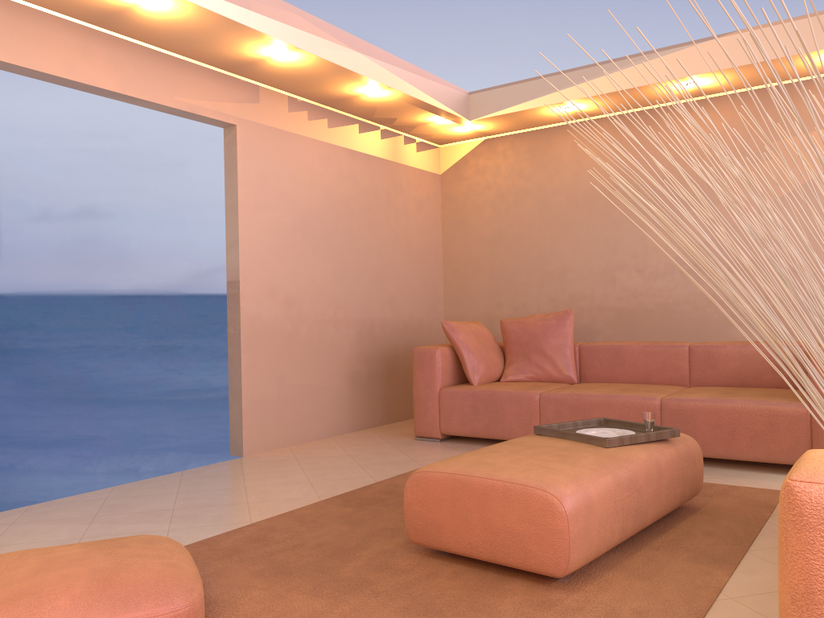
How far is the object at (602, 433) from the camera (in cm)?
298.0
